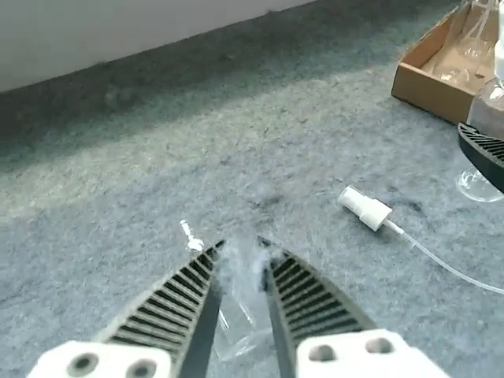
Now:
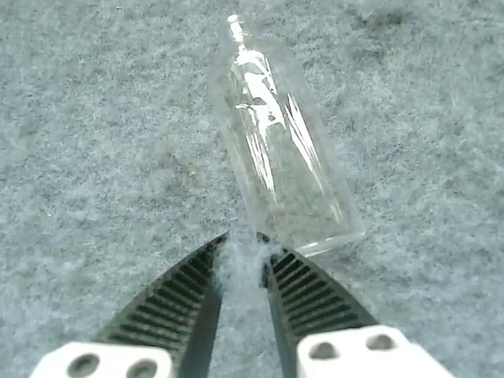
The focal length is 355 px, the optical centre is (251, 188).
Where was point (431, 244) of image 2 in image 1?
hidden
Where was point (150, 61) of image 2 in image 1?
[136, 252]
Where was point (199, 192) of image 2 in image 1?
hidden
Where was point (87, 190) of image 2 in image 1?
hidden
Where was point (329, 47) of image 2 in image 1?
[242, 223]
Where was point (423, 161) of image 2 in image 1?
hidden
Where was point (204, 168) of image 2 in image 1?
hidden
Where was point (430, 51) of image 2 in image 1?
[297, 214]
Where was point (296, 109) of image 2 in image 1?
hidden
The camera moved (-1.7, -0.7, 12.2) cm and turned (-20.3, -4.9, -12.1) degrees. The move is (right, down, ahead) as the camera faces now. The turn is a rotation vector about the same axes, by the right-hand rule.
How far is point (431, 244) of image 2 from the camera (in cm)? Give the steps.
Same point in image 1: hidden, so can't triangulate
Estimated depth ≈ 15.6 cm
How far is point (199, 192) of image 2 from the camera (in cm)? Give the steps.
Same point in image 1: hidden, so can't triangulate
Estimated depth ≈ 17.1 cm
